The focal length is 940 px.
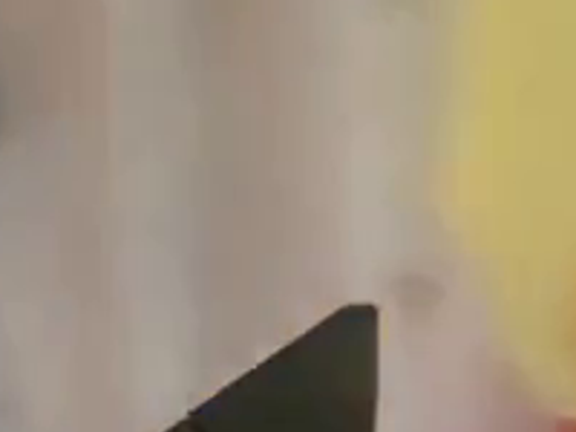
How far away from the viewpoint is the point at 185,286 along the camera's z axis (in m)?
0.216

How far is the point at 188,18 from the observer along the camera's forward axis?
195 mm

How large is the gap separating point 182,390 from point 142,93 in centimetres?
7.1

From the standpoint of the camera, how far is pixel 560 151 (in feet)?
0.730

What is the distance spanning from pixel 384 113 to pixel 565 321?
78 mm

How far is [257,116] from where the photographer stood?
0.205 m

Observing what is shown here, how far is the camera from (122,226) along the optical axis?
0.208 m

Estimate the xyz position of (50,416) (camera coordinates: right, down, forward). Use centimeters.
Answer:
(-5.1, 4.4, 22.1)

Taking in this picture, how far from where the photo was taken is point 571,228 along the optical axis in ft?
0.756

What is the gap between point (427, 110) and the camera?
212 millimetres

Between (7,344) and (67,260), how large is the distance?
2.2 centimetres

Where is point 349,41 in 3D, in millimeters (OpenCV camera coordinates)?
(14, -38, 203)

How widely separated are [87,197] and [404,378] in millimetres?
90

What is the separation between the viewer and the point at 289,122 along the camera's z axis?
0.679 feet

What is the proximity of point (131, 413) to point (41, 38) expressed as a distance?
87mm

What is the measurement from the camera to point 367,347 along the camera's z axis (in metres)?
0.095

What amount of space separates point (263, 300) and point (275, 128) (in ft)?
0.136

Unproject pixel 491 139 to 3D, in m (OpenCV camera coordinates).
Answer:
(0.048, -0.018, 0.217)

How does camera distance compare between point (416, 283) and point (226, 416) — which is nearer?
point (226, 416)
